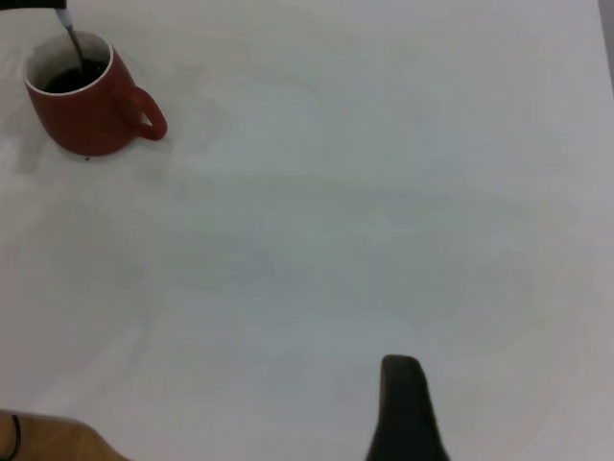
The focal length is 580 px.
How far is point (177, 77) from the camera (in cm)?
62.1
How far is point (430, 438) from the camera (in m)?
0.094
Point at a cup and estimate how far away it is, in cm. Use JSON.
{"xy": [91, 109], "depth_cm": 52.5}
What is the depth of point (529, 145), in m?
0.574
